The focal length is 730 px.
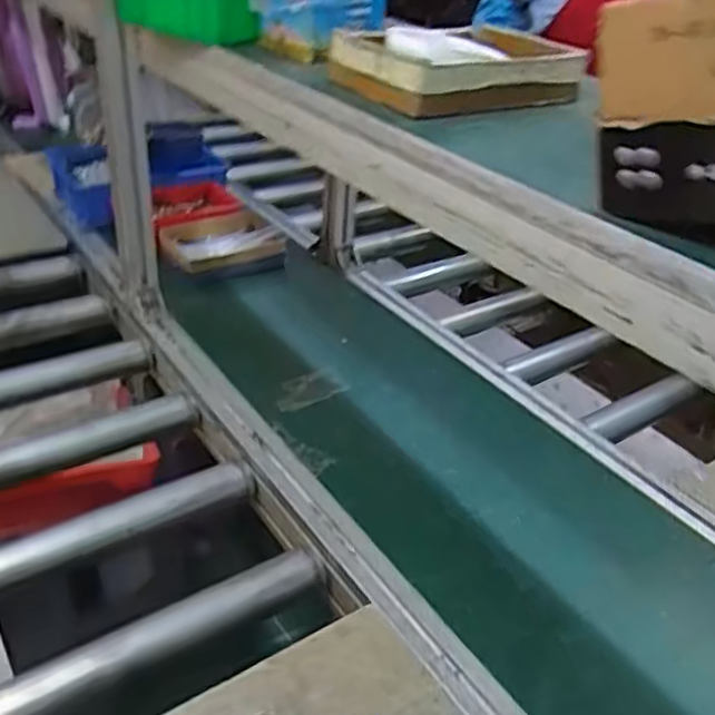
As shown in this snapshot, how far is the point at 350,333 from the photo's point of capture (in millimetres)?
1078

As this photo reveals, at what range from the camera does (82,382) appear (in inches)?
40.31

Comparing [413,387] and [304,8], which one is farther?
[413,387]

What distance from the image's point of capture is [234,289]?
114.0 centimetres

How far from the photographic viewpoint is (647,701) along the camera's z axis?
601mm

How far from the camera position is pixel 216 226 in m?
1.320

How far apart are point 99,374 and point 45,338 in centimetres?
14.9

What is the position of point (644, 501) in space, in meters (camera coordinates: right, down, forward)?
(0.317, 0.160, 0.806)

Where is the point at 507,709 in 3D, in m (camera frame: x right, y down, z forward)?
(0.121, 0.284, 0.588)

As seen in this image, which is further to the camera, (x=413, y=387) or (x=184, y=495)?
(x=413, y=387)

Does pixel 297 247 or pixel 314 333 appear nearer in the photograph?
pixel 314 333

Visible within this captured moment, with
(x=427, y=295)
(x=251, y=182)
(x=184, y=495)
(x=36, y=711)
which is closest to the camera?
(x=36, y=711)

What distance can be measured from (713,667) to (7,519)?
0.879 metres

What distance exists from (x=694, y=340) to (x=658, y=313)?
0.077 ft

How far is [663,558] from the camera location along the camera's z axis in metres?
0.758

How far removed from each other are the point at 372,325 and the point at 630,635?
57.1 cm

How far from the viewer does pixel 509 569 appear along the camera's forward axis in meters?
0.715

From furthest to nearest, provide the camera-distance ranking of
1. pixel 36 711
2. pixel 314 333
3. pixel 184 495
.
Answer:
pixel 314 333
pixel 184 495
pixel 36 711

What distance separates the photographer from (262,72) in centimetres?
69.3

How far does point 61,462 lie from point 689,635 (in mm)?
701

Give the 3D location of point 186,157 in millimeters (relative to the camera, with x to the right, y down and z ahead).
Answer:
(-336, -393, 1431)

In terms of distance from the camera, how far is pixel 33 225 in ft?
4.482

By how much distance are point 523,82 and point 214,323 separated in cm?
64.8
